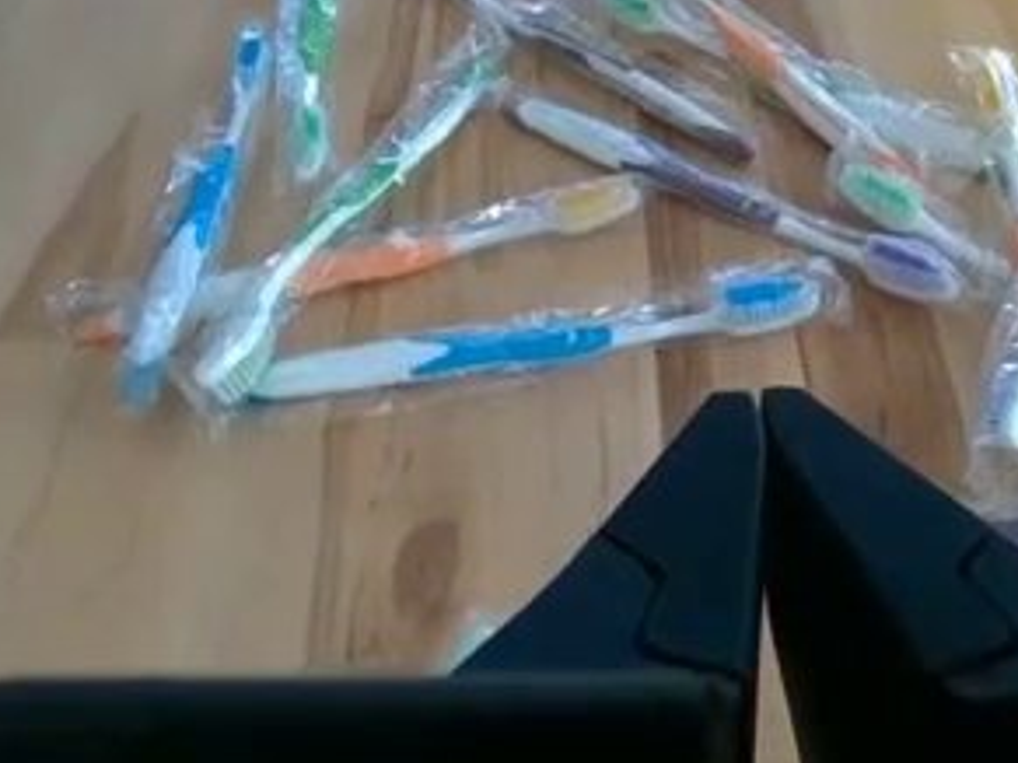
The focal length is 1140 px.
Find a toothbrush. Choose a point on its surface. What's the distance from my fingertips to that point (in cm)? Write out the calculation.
Where the fingertips would meet: pixel (779, 425), depth: about 10.9 cm
Toothbrush: pixel (757, 302), depth: about 34.9 cm
Ahead = object depth - fingertip depth = 34.9 - 10.9 = 24.0 cm
Right of the fingertips: about 1.6 cm
Down from the fingertips: about 0.3 cm
Straight-line distance = sqrt(ahead^2 + right^2 + down^2) = sqrt(24.0^2 + 1.6^2 + 0.3^2) = 24.1 cm
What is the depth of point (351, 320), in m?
0.356
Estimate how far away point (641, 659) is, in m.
0.058
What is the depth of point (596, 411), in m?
0.329
